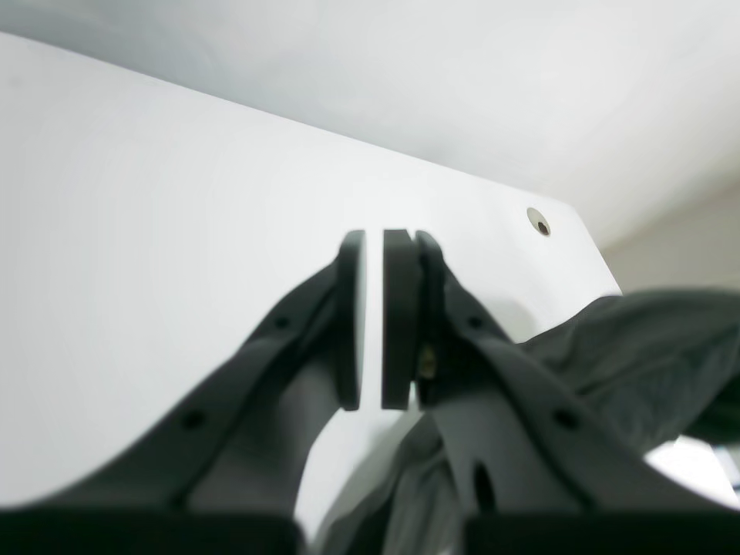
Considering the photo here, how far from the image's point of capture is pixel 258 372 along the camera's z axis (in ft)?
0.240

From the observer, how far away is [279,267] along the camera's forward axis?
1.232ft

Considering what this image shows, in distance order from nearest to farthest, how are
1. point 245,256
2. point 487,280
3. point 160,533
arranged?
point 160,533 → point 245,256 → point 487,280

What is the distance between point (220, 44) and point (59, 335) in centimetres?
32.1

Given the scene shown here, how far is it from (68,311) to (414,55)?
439 mm

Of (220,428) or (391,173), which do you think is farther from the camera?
(391,173)

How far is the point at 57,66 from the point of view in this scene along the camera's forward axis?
35.7 cm

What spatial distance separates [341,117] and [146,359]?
0.390m

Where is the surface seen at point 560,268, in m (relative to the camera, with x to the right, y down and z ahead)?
(0.320, -0.015, 0.693)

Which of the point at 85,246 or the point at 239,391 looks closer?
the point at 239,391

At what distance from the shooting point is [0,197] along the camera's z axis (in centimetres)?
28.1

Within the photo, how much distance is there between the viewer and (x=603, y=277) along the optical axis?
766mm

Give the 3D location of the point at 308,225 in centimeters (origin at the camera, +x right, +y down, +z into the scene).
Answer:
(-6.1, -5.2, 42.1)

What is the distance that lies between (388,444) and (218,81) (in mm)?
412

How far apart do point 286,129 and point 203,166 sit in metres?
0.127

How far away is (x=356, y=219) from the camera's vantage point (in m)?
0.468

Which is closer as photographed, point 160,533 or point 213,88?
point 160,533

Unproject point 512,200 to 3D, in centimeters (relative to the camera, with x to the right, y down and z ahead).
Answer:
(24.7, -13.4, 71.7)

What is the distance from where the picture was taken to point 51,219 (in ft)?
0.958

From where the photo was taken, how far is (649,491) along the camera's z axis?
0.165 ft

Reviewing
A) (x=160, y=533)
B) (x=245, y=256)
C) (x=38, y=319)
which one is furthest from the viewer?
(x=245, y=256)

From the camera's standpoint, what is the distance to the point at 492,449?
7.3cm

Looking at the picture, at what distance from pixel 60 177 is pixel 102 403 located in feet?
0.557
